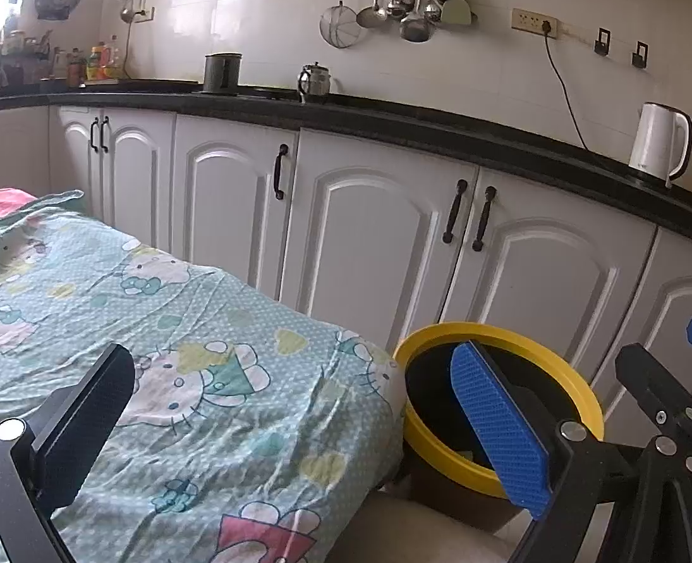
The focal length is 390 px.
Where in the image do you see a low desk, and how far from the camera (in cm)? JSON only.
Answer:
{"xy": [48, 347], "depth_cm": 24.7}

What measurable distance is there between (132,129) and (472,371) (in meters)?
1.240

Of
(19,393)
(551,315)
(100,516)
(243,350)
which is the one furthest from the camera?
(551,315)

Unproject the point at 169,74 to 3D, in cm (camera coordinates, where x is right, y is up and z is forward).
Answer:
(-82.3, 98.6, 153.4)

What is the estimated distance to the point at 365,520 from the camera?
0.282 meters

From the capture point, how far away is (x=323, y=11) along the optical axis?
1.180 metres

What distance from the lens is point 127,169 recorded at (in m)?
1.074

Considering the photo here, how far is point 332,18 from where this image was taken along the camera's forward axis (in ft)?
3.766

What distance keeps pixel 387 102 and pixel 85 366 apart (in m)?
1.256

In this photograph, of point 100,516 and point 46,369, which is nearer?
point 100,516

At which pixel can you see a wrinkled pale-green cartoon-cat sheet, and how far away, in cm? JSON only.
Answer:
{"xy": [187, 410], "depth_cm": 24.2}

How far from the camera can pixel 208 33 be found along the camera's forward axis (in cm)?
138.6

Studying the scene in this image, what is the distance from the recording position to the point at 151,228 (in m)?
1.115

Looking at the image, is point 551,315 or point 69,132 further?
point 69,132

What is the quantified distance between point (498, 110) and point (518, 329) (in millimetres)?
740

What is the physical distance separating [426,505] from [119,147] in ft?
4.189

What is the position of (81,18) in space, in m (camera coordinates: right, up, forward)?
(-1.447, 1.470, 1.432)

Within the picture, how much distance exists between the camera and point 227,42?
1369 mm

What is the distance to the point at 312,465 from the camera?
0.227m
